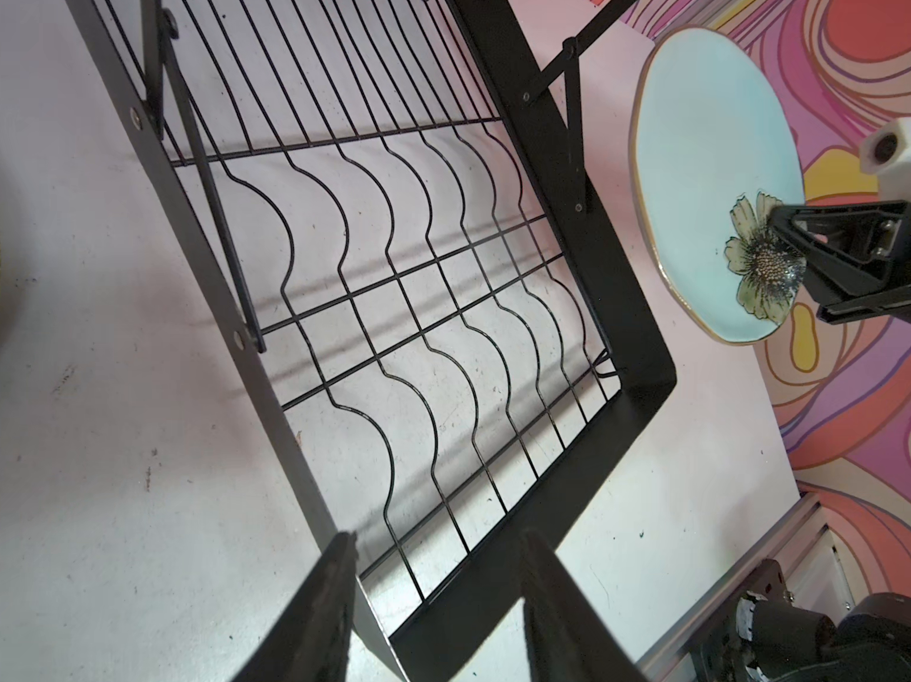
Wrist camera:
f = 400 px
> Which way is the dish rack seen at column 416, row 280 from the gripper, left or right?
left
> Along the gripper's forward direction, how far do the fingertips have left to the dish rack (mm)? No need to be exact. Don't use digits.
one hundred ninety-three millimetres
